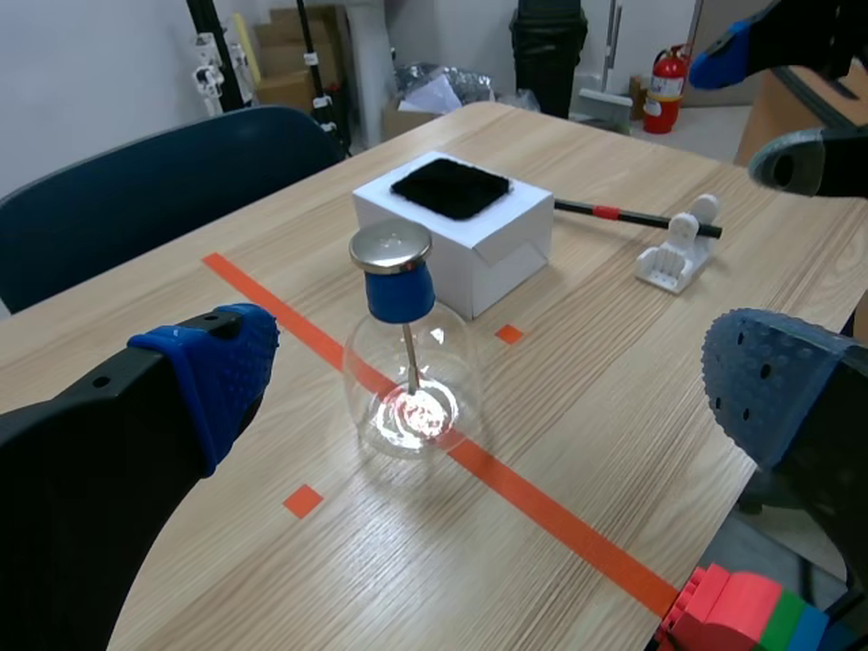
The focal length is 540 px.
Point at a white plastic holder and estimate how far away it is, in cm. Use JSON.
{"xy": [670, 265], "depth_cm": 49.5}
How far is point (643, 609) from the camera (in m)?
0.293
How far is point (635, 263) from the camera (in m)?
0.528
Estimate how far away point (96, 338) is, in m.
0.489
